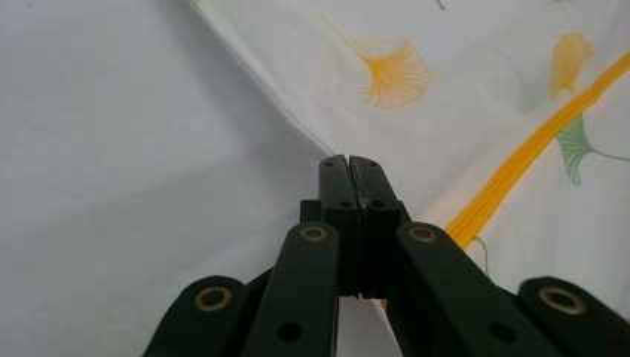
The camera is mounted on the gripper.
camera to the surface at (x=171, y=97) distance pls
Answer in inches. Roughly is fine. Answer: Looks like 5 inches.
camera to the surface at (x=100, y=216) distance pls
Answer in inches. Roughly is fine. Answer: Looks like 5 inches.
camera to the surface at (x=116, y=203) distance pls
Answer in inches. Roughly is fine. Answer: Looks like 5 inches.
